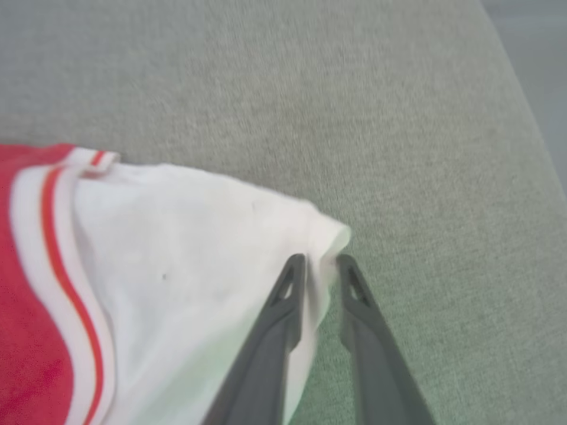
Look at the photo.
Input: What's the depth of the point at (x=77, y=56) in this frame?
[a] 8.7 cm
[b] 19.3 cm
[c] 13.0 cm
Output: b
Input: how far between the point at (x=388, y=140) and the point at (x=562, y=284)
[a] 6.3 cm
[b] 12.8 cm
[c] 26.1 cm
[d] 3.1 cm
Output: b
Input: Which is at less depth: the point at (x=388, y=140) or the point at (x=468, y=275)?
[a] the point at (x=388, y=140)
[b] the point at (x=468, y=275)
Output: b
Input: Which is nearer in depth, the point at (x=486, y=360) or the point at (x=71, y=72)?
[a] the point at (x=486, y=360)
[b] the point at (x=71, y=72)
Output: a
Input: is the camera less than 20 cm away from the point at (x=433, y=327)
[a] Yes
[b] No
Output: a
